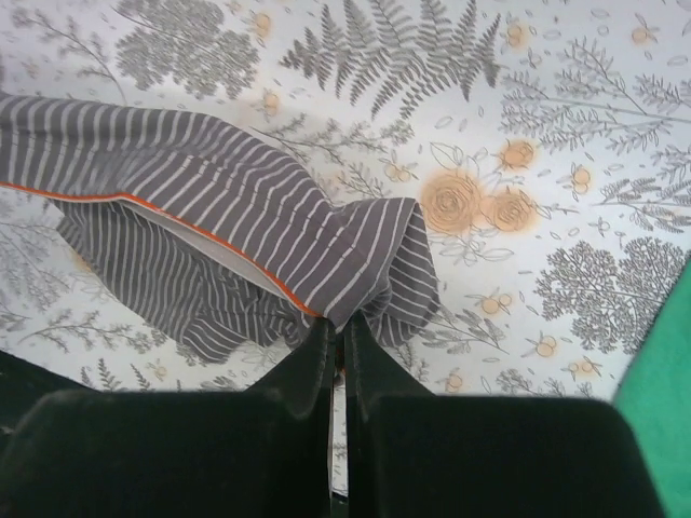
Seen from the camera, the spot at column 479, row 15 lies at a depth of 290 millimetres.
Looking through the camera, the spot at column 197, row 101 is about 328 millimetres away.
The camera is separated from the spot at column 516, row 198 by 292 millimetres.
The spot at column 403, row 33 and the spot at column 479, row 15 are 53 millimetres apart.
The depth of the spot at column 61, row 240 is 354 millimetres.
